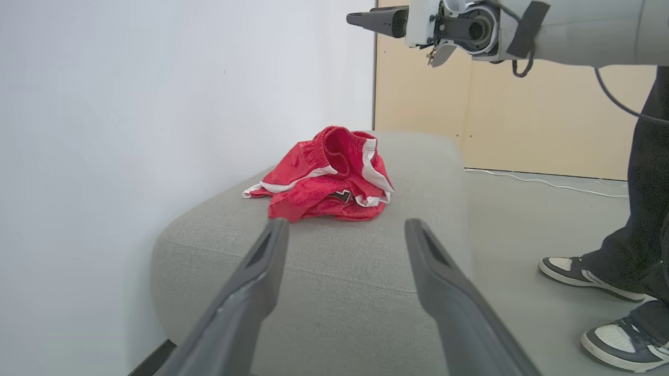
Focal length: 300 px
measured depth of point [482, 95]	161.6 centimetres.
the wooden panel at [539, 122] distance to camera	157.3 centimetres.
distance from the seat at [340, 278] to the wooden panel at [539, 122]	170.7 centimetres.
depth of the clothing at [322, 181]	46.2 centimetres.
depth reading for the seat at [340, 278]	40.0 centimetres.
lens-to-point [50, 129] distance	41.4 centimetres.
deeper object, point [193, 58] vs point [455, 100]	Point [455, 100].
